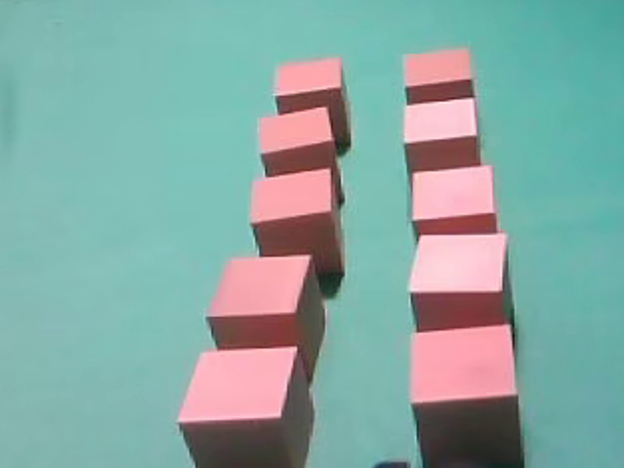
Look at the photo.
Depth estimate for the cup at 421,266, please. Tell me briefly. I don't see any cup in this image.
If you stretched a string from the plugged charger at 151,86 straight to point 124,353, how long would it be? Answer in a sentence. I can't answer that: there isn't a plugged charger in the photo.
In the actual world, point 200,459 is how far from the green counter at 26,459? Tell me briefly. Estimated: 6 cm.
Could you work out the distance between point 124,108 and point 124,285? Tell me briefly. 16 cm
Estimate the distance from the camera to point 507,180. Tell me briefly. Looks like 40 cm.
